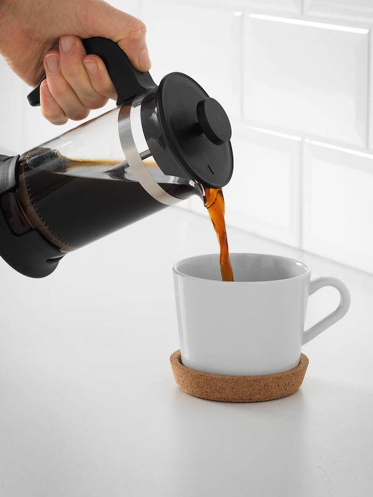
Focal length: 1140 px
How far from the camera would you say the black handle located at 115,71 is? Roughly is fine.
About 31 inches
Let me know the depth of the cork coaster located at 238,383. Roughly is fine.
About 30 inches
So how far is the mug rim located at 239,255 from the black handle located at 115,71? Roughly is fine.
About 6 inches
